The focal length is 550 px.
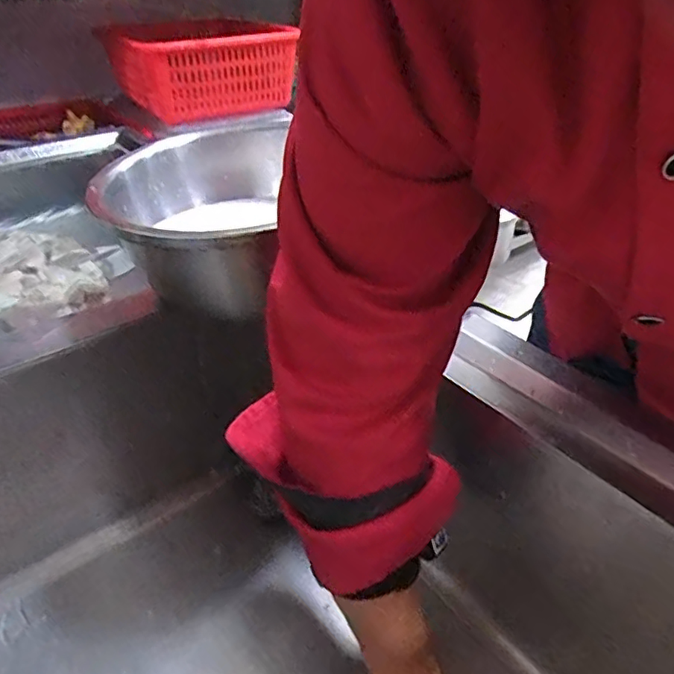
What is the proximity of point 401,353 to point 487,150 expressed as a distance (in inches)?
4.75

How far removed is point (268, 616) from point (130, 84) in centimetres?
98.2

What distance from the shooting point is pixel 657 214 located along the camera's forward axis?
210 millimetres

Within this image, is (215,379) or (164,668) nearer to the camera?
(164,668)

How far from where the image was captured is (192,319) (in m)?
0.56

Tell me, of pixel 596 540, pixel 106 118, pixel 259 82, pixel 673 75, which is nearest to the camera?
pixel 673 75

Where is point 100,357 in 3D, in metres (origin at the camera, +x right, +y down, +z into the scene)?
(-0.219, 0.019, 0.512)

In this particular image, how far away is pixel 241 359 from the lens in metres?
0.61

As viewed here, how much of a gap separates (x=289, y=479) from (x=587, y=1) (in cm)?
29.0

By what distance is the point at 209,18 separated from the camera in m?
1.33

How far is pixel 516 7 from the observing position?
171 millimetres

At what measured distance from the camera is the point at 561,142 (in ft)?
0.64

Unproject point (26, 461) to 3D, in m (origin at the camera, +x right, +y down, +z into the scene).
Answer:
(-0.291, 0.117, 0.518)

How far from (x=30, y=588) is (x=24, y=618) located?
2.6 centimetres

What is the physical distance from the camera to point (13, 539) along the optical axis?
1.756 feet

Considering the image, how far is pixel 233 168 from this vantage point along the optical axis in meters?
0.63

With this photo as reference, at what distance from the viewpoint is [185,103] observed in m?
1.09

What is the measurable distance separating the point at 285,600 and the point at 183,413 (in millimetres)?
220

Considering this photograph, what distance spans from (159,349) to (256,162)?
9.62 inches

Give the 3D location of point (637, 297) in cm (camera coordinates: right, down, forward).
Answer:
(13.6, -1.8, 24.9)

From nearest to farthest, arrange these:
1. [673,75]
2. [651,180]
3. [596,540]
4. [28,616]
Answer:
[673,75], [651,180], [596,540], [28,616]

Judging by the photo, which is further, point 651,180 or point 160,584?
point 160,584
